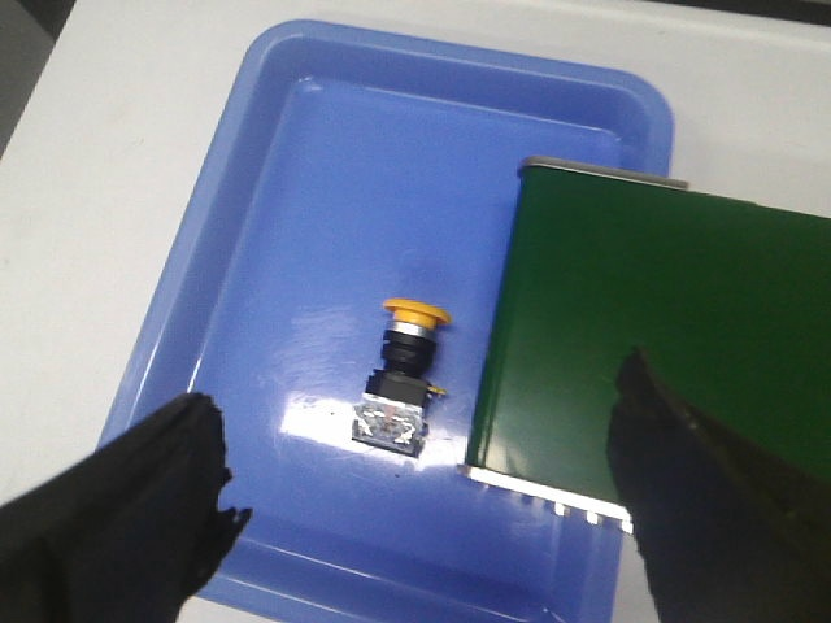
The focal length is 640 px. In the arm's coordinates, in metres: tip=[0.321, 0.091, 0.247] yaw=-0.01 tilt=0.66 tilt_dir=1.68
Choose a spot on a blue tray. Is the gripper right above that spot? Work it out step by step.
Blue tray: pixel (359, 182)
Going straight down, the gripper lands at: (438, 476)
Offset right in the image ≈ -0.053 m
Offset up in the image ≈ 0.178 m
Image right, in the arm's axes = (cos(yaw), sin(yaw)) = (cos(-0.01), sin(-0.01)) = (1.000, -0.010)
Image up, in the arm's axes = (-sin(yaw), cos(yaw)) = (0.010, 1.000)
Move = offset right × image right + offset up × image up = -0.053 × (1.000, -0.010) + 0.178 × (0.010, 1.000) = (-0.051, 0.179) m
New position = tip + move = (0.321, 0.091) + (-0.051, 0.179) = (0.270, 0.270) m
Length of the move = √((-0.051)² + 0.179²) = 0.186 m
Lined up (within 0.02 m)? 0.186 ≥ 0.02, so no
